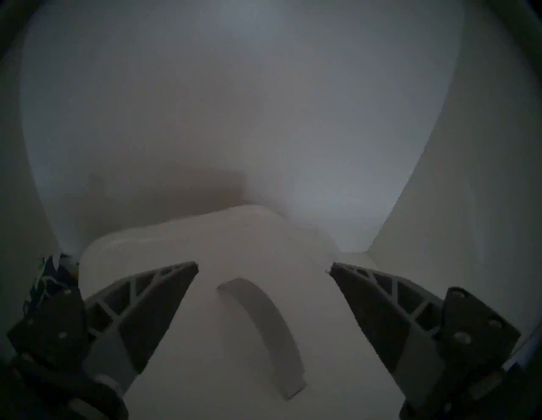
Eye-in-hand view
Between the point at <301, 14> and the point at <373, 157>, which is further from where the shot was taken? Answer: The point at <373, 157>
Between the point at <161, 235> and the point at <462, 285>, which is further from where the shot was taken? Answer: The point at <462, 285>
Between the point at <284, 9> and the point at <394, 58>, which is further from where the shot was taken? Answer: The point at <394, 58>
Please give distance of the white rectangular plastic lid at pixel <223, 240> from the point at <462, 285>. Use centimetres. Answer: ~55.3 cm
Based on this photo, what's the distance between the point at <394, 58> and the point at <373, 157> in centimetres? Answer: ~23.1 cm
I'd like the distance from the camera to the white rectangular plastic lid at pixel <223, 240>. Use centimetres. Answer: ~29.6 cm
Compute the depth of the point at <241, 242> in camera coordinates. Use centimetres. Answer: ~30.0 cm
